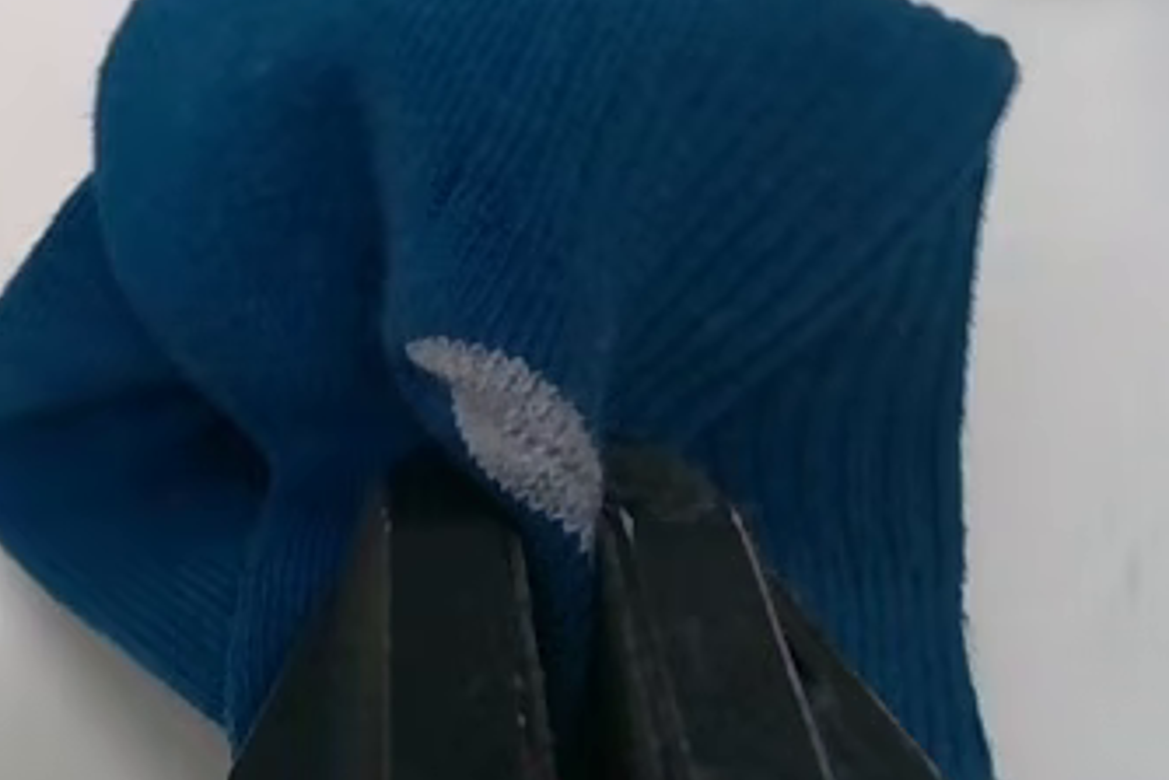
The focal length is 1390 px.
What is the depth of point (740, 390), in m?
0.100
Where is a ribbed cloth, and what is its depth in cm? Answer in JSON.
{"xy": [516, 187], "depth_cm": 8.2}
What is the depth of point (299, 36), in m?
0.084
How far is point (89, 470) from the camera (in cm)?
11.5
